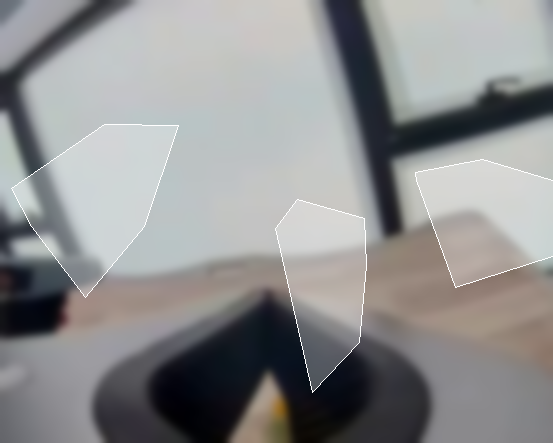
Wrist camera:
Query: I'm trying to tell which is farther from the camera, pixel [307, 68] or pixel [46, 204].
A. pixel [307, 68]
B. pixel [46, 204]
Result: B.
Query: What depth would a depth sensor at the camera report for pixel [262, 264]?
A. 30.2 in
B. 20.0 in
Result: A.
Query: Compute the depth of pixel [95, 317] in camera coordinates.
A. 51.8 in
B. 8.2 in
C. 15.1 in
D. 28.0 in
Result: D.
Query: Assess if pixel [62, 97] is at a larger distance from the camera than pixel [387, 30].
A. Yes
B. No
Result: A.
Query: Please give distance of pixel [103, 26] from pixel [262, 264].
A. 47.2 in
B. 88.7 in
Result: A.
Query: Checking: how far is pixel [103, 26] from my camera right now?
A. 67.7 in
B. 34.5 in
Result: B.
